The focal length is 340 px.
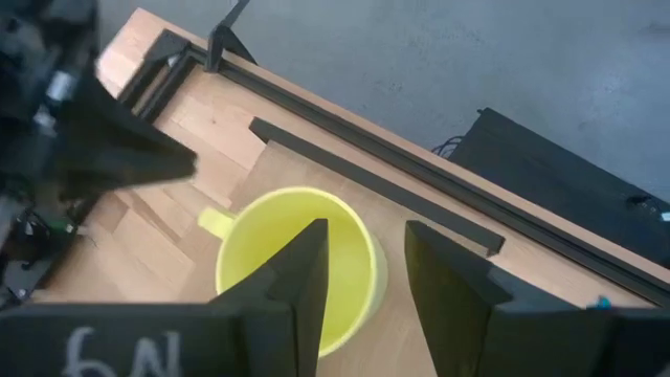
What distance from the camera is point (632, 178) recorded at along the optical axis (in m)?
1.10

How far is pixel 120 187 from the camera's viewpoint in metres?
0.20

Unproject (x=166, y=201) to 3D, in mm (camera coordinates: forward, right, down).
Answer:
(481, -238, 20)

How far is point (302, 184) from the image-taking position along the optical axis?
0.28 meters

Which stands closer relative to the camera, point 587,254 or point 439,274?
point 439,274

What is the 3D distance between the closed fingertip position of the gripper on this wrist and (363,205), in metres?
0.15

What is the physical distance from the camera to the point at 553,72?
126.0 centimetres

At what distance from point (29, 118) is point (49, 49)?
0.05 m

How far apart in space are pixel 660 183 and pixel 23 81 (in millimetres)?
1505

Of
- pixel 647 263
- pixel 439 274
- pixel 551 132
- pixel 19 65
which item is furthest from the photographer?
pixel 551 132

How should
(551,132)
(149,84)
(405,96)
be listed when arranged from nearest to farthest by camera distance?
(149,84) → (551,132) → (405,96)

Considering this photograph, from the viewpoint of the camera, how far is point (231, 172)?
1.528 ft

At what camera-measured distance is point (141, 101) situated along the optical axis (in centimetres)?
53.1

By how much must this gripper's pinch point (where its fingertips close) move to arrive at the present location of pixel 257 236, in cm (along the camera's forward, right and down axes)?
(9.3, -5.6, 1.1)

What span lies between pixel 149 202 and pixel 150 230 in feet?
0.14

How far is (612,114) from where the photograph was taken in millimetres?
1168

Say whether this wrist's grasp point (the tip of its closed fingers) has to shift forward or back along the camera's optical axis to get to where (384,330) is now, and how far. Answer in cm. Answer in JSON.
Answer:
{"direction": "forward", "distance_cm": 12.2}

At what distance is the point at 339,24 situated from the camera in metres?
1.53

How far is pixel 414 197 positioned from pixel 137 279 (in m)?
0.41

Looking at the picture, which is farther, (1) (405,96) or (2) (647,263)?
(1) (405,96)

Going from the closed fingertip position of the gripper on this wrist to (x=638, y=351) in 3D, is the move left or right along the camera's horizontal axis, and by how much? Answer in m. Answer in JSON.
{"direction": "right", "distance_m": 0.022}

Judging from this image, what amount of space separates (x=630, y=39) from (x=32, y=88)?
5.571ft

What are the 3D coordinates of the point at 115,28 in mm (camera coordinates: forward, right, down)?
(1930, -1257, -914)

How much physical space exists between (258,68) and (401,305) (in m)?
0.40

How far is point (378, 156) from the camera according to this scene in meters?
0.41

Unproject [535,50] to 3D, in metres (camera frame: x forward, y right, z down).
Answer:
(1.300, 0.784, -0.530)

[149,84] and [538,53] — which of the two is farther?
[538,53]
